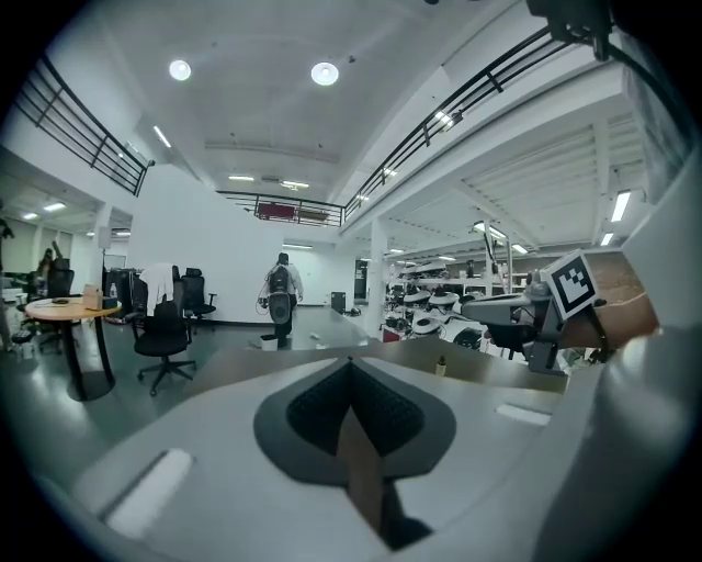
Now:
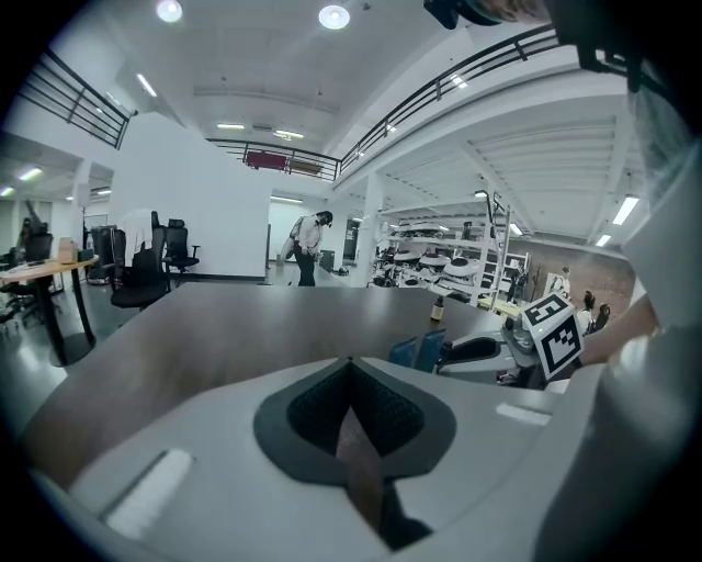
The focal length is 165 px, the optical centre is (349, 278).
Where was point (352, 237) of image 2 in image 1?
[361, 276]
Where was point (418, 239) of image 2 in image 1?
[425, 280]
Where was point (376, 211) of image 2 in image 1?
[382, 254]
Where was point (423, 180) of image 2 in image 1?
[424, 219]
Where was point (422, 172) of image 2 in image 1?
[422, 212]
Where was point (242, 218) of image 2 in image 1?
[257, 268]
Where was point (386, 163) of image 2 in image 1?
[387, 209]
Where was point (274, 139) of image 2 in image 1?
[282, 190]
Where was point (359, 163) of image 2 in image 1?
[362, 209]
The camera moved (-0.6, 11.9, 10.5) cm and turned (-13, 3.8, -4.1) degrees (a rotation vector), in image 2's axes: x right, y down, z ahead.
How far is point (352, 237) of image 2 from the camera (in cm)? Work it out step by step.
In image 1: (361, 276)
Lens distortion: small
Without the rotation = (361, 276) rotated by (13, -3.8, 4.1) degrees = (352, 238)
Parallax in y = 238 - 237 = 1 px, too small to triangulate
Depth by eye: about 638.1 cm
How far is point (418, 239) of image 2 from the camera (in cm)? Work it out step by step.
In image 1: (425, 280)
Lens distortion: small
Without the rotation = (425, 280) rotated by (13, -3.8, 4.1) degrees = (414, 248)
Parallax in y = 248 - 239 = 9 px, too small to triangulate
Depth by eye: about 189.4 cm
